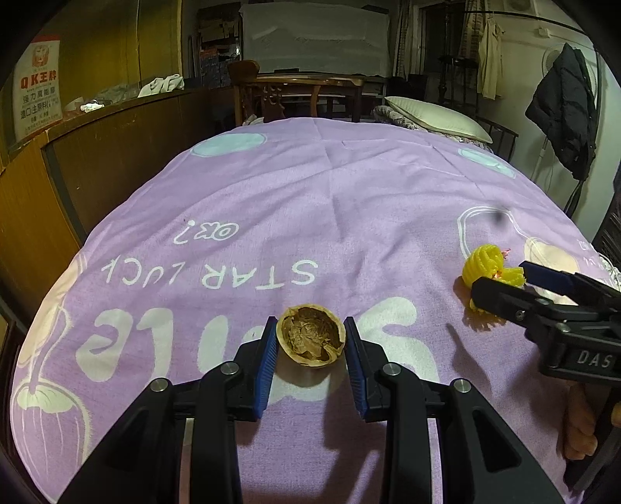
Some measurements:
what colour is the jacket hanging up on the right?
the hanging jacket is a dark, nearly black colour.

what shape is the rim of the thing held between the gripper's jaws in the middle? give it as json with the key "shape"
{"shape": "round"}

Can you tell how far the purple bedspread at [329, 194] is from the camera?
around 245 millimetres

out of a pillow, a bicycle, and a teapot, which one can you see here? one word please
pillow

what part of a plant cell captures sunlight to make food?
the chloroplasts capture sunlight to make food.

